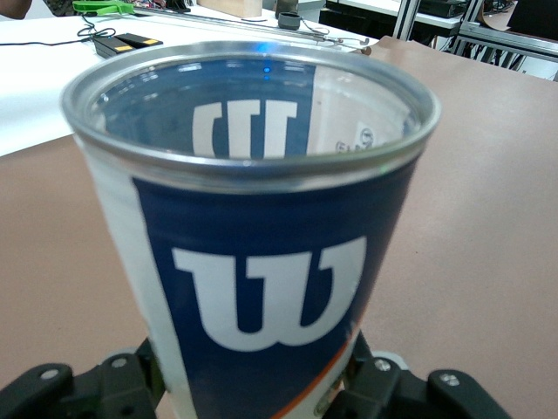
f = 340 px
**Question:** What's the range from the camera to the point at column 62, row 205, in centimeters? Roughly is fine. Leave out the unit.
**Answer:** 35

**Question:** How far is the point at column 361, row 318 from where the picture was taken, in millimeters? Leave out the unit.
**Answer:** 97

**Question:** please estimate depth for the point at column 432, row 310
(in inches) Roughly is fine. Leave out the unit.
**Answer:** 11

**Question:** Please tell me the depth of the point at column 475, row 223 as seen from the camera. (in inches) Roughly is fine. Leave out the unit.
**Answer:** 15

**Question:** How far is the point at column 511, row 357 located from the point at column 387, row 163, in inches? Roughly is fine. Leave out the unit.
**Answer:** 11

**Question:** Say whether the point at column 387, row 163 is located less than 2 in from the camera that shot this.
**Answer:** No

